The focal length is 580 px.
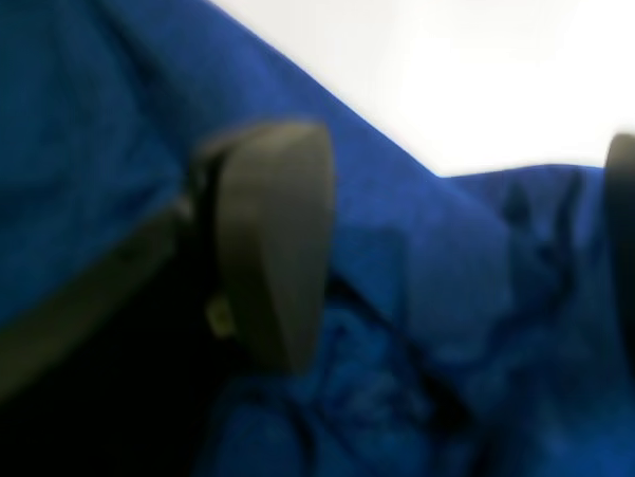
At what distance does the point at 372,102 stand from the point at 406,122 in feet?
0.040

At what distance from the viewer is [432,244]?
0.152m

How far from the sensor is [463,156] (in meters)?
0.172

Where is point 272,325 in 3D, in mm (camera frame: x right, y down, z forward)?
(-6, 13, 94)

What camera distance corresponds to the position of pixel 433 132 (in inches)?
6.88

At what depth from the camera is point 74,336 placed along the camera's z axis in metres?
0.071

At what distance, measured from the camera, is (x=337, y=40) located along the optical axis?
181 millimetres

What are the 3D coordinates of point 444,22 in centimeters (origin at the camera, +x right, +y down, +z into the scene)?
(3.9, -6.7, 17.4)

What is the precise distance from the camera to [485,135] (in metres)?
0.171

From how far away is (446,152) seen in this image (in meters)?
0.174

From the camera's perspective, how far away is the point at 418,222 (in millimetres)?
153

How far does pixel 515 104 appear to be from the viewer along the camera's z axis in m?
0.169

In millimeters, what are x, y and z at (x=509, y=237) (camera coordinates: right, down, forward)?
(52, 0, 150)
